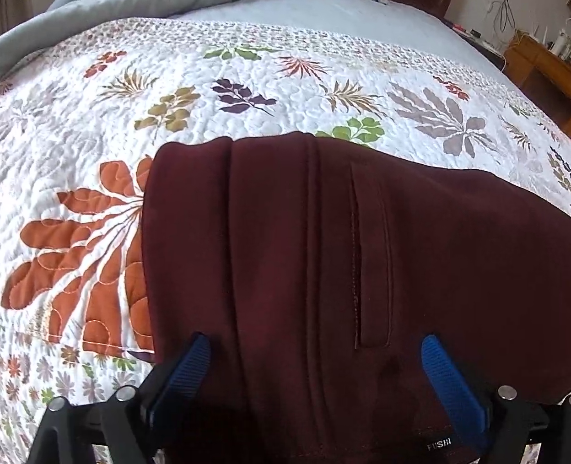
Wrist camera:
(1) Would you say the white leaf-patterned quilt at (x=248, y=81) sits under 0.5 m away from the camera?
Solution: yes
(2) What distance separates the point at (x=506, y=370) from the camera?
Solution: 0.111 m
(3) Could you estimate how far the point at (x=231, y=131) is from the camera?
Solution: 0.216 m
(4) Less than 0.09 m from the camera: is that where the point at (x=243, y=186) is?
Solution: no
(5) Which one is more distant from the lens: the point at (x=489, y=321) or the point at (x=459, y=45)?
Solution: the point at (x=459, y=45)
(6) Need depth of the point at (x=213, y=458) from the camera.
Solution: 0.079 m
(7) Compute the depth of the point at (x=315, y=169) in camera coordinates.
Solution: 0.124 m
